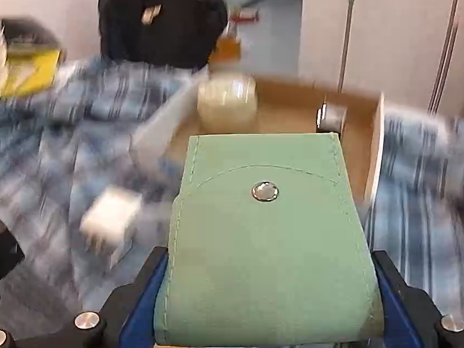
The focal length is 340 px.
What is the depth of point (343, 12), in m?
1.57
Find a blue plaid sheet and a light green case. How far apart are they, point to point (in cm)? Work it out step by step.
Blue plaid sheet: at (447, 220), depth: about 30.5 cm
Light green case: at (281, 272), depth: about 10.4 cm
Offset across the image: about 17.9 cm
Depth offset = 30.5 - 10.4 = 20.1 cm
Straight-line distance = sqrt(offset across the image^2 + depth offset^2) = sqrt(17.9^2 + 20.1^2) = 26.9 cm
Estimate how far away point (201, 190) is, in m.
0.13
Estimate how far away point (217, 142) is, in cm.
15.1
